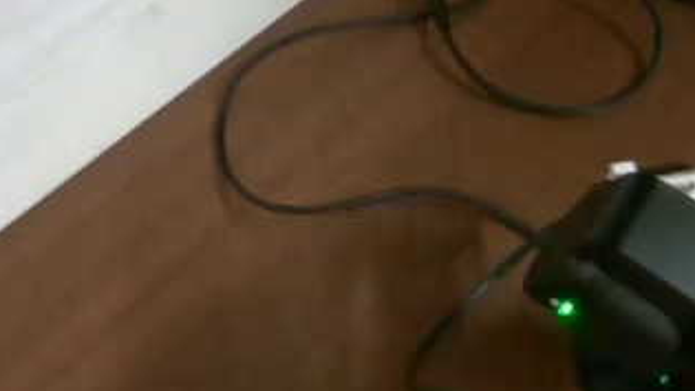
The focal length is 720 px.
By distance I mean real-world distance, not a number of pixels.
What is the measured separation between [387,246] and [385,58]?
0.16 meters

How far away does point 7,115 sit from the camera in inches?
16.82

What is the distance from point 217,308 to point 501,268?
0.640 ft

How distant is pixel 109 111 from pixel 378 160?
0.20 metres

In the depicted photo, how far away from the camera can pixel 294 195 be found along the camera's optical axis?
20.49 inches

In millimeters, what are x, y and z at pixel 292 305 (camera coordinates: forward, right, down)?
(483, -38, 74)

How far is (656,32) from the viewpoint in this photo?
60.0 cm

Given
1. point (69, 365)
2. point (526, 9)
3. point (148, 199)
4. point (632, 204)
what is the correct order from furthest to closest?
point (526, 9) → point (148, 199) → point (69, 365) → point (632, 204)

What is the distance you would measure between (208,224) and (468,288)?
186 millimetres

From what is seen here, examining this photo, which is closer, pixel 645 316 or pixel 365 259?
pixel 645 316

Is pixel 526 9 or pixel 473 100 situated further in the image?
pixel 526 9

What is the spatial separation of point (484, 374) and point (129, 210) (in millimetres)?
269

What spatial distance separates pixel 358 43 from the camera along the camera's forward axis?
586 millimetres

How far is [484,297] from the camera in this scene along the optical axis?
0.49 metres

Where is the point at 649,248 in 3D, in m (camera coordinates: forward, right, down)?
(0.266, 0.107, 0.019)

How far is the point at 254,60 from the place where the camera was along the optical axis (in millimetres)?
574

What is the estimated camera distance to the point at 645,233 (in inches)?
10.54

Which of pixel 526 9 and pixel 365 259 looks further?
pixel 526 9

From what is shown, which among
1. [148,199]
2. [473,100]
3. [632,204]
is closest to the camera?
[632,204]

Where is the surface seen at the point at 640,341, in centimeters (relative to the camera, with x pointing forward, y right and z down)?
(28.3, 11.0, 5.5)

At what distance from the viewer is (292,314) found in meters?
0.48

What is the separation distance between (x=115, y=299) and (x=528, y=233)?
11.37 inches

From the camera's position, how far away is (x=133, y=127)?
537 mm
